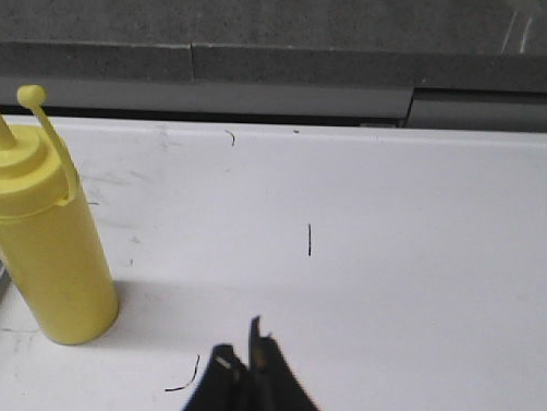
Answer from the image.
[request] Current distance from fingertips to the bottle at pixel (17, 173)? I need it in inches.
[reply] approximately 8.8 in
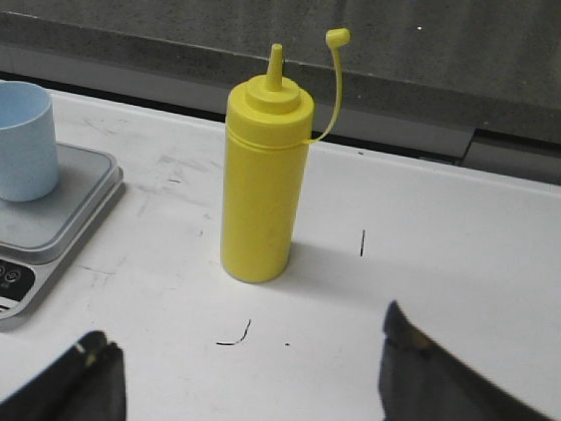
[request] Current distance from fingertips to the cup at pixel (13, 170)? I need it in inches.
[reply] approximately 13.9 in
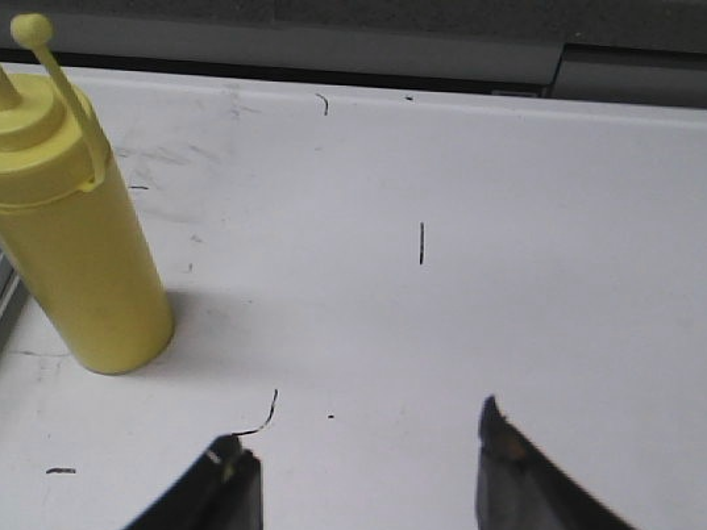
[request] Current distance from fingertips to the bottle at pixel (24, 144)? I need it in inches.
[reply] approximately 8.4 in
